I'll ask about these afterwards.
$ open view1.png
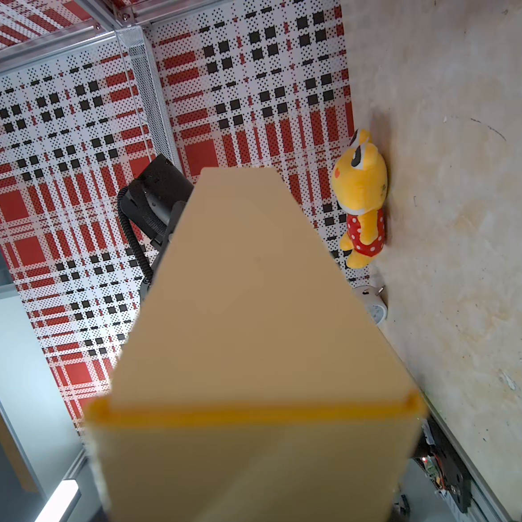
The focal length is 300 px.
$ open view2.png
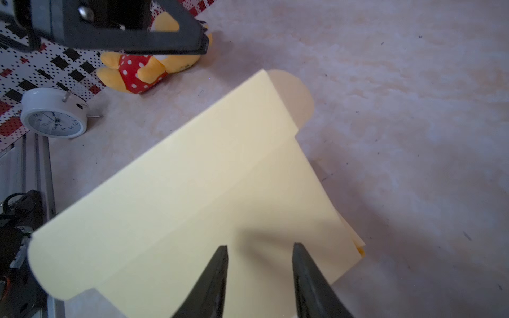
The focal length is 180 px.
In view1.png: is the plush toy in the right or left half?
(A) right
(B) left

(A)

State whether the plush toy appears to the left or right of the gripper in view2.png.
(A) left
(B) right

(A)

